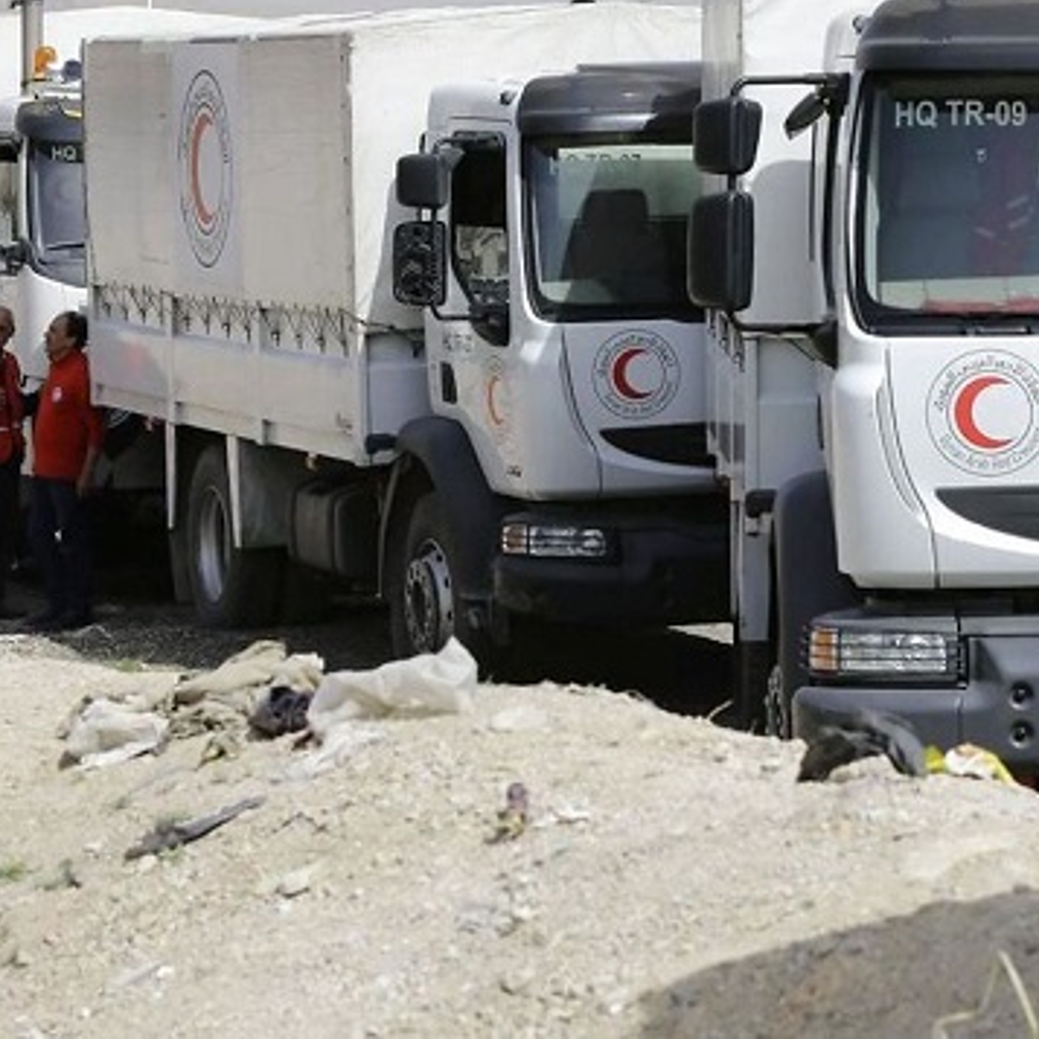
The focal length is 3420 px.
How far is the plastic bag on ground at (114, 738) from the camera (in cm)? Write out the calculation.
Opposite edges: (63, 733), (166, 739)
Real size ≈ 28.5 cm
Size in pixels = √((166 - 63)² + (739 - 733)²) = 103 px
Distance = focal length × real size / size in pixels = 3420 × 28.5 / 103 = 946.3 cm
